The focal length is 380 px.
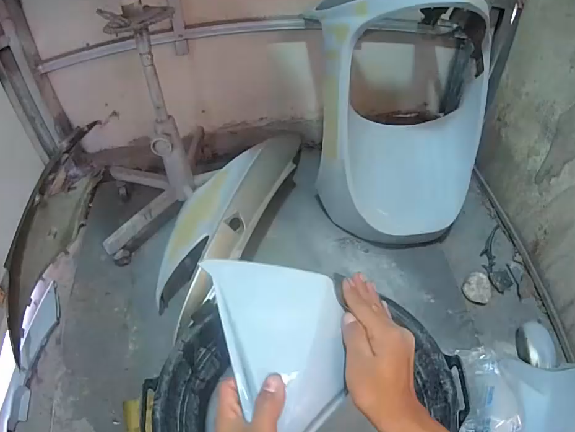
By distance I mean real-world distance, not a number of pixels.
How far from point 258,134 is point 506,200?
2.682ft

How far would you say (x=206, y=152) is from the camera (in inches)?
46.56

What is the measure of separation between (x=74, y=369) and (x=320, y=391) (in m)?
0.693

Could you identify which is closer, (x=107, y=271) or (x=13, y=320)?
(x=13, y=320)

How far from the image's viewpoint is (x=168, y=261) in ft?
2.672

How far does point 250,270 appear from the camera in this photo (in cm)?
38.7

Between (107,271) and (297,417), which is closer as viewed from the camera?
(297,417)

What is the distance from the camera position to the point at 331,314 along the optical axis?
36.2 centimetres

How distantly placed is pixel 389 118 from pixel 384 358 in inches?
43.29

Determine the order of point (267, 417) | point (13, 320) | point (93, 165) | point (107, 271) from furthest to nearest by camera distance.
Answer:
point (93, 165)
point (107, 271)
point (13, 320)
point (267, 417)

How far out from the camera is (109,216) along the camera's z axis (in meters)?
1.093

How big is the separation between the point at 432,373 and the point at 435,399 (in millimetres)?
44

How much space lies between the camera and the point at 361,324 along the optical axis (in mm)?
343

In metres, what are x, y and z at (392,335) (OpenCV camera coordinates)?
(0.096, 0.106, 0.325)

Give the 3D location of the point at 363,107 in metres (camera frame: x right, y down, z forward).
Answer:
(0.251, -0.367, 1.223)

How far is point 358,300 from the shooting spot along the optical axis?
369mm

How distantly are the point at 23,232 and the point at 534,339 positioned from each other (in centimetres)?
135.3

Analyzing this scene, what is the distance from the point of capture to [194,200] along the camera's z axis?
0.909 meters

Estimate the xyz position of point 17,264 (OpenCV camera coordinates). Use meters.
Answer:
(-0.718, 0.106, 0.822)

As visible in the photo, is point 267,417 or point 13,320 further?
point 13,320

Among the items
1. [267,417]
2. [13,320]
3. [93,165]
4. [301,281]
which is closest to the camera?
[267,417]

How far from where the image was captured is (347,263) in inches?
36.44

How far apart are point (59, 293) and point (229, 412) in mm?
842
